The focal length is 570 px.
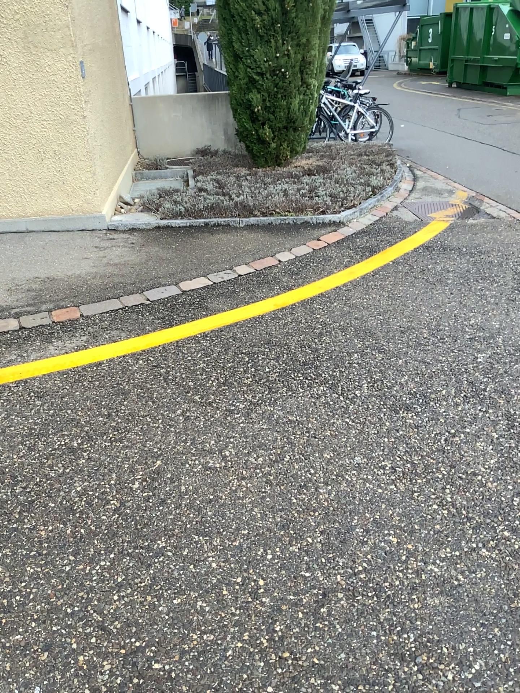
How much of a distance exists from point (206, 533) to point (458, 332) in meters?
1.99

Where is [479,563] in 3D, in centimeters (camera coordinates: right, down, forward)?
(69, 70, 180)

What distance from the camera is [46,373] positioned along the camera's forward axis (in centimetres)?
285

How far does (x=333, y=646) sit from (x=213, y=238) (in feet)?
11.9

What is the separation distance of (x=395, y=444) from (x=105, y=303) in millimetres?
2098

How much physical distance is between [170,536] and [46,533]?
42cm

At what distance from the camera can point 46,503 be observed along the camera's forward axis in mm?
2045

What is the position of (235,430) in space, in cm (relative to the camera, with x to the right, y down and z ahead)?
(-10, 39, 243)

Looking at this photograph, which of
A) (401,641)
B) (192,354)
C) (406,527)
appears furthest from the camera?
(192,354)

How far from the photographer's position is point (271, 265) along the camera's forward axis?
418 centimetres

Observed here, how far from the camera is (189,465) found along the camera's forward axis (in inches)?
87.7

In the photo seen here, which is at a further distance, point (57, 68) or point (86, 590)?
point (57, 68)

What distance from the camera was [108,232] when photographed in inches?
191

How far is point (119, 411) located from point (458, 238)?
3357 mm

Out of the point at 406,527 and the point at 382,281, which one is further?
the point at 382,281

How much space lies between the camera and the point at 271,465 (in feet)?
7.31

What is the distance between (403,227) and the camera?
16.3 ft

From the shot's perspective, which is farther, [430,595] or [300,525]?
[300,525]

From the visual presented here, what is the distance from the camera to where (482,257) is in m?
4.36

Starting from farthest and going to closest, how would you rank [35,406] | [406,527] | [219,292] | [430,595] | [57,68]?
[57,68], [219,292], [35,406], [406,527], [430,595]

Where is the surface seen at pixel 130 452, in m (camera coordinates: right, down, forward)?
(-0.51, 0.45, 2.30)

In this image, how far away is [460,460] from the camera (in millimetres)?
2236

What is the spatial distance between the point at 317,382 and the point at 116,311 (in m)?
1.43
